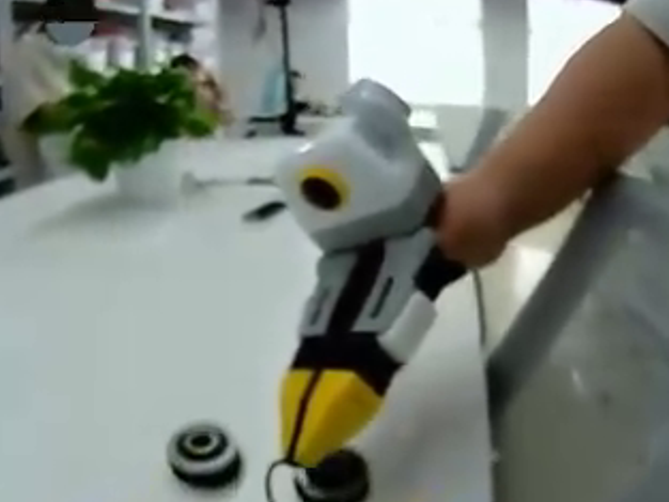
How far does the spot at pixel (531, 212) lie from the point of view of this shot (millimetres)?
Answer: I'd say 291 mm.
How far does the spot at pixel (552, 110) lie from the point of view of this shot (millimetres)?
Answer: I'd say 286 mm.
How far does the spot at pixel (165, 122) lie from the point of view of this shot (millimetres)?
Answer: I'd say 791 mm.
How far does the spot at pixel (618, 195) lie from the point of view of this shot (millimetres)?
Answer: I'd say 290 mm.
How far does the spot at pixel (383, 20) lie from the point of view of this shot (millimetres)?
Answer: I'd say 4742 mm.
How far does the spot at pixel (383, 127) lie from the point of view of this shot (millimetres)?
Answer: I'd say 228 mm.
